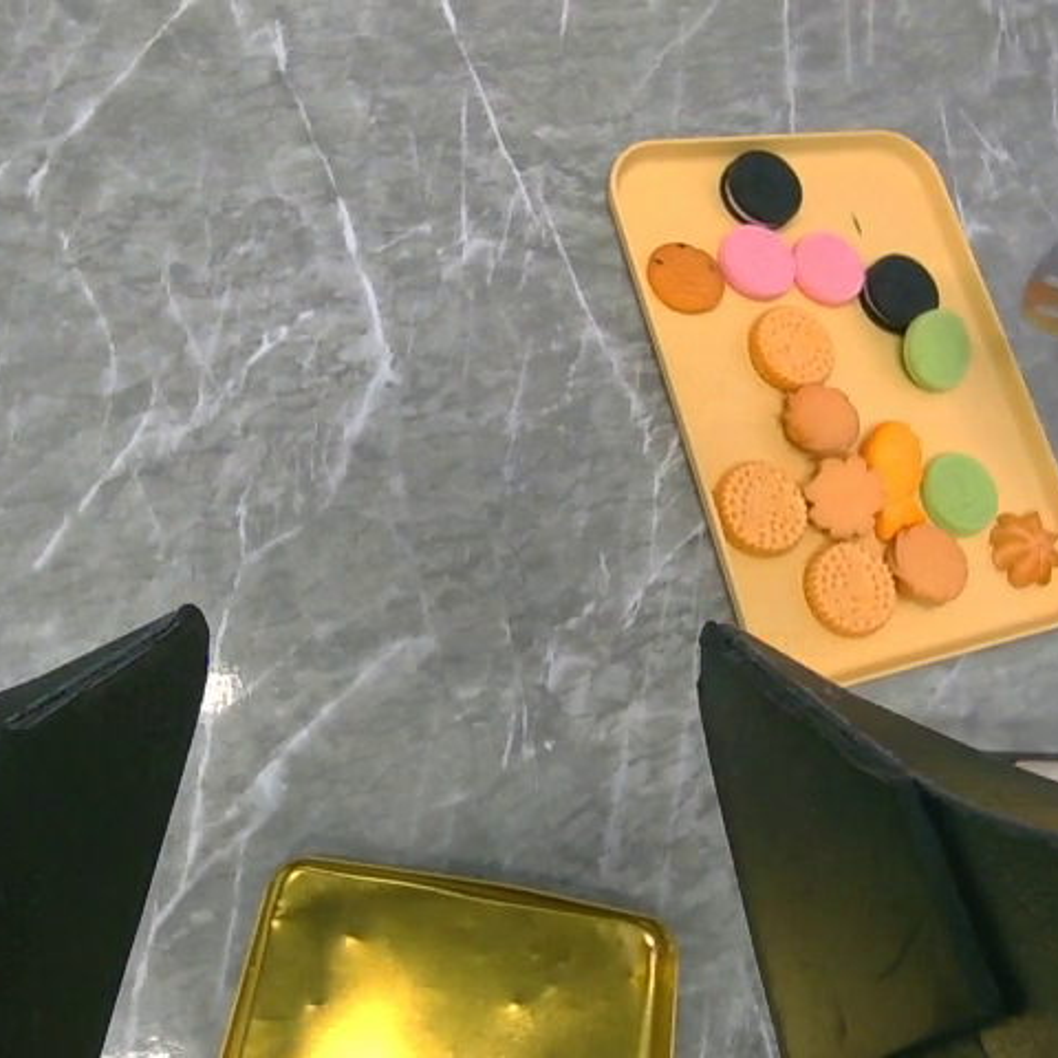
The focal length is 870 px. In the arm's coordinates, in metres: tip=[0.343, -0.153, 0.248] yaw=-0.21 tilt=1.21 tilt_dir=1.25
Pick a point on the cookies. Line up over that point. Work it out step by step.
Cookies: pixel (818, 422)
Going straight down, the gripper lands at: (323, 740)
Gap right in the picture ≈ 0.238 m
Gap up in the picture ≈ 0.165 m
Picture right, in the arm's axes = (cos(yaw), sin(yaw)) = (cos(-0.21), sin(-0.21)) = (0.978, -0.208)
Picture up, in the arm's axes = (-sin(yaw), cos(yaw)) = (0.208, 0.978)
Move = gap right × picture right + gap up × picture up = 0.238 × (0.978, -0.208) + 0.165 × (0.208, 0.978) = (0.267, 0.112) m
Target = tip + move = (0.343, -0.153) + (0.267, 0.112) = (0.610, -0.041) m
Distance to move = √(0.267² + 0.112²) = 0.290 m
Lined up already (within 0.02 m)? 0.290 ≥ 0.02, so no
